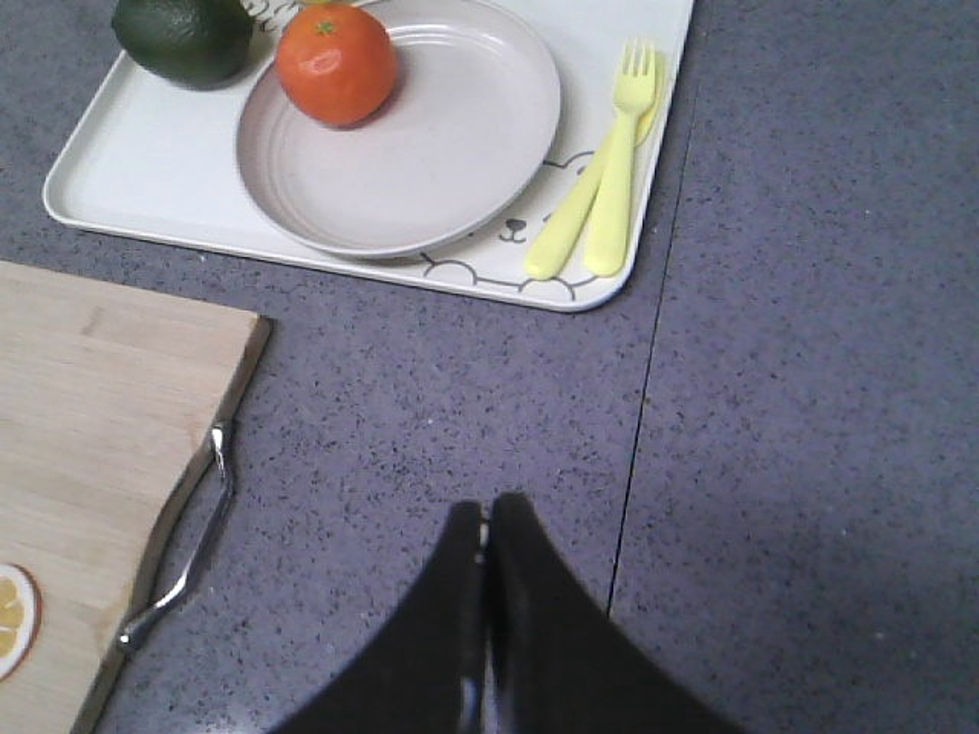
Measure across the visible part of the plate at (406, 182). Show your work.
Actual size ≈ 20.4 cm
Edge pixels: (266, 216), (538, 38)
Size in the image = √((538 - 266)² + (216 - 38)²) = 325 px
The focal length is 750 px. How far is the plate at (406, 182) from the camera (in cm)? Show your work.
Depth = focal length × actual size / size in the image = 750 × 20.4 / 325 = 47.1 cm
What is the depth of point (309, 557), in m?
0.370
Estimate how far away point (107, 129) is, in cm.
51.6
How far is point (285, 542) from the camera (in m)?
0.376
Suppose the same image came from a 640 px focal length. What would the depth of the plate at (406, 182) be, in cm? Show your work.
Depth = focal length × actual size / size in the image = 640 × 20.4 / 325 = 40.2 cm
